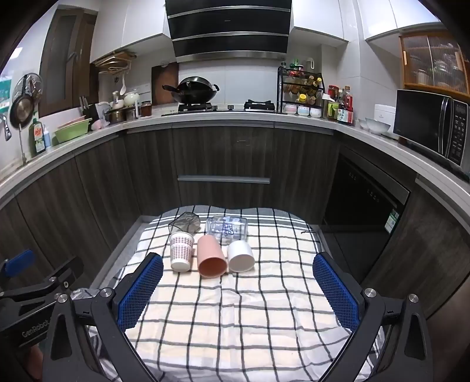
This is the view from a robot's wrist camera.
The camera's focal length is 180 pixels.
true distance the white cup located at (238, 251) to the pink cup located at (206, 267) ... 9.5 cm
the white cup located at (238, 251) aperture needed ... 6.1 cm
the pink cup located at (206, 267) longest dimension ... 11.6 cm
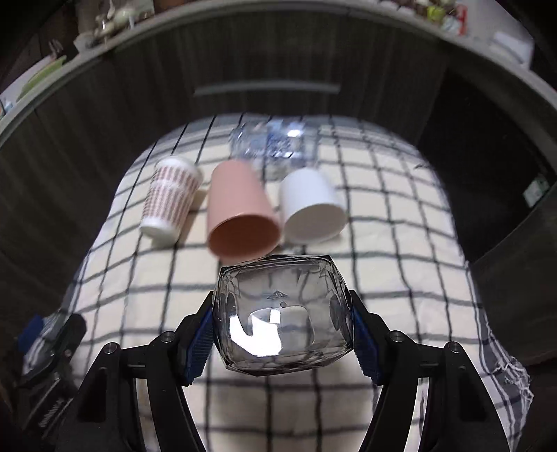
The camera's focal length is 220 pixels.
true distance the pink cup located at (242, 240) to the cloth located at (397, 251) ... 18.4 cm
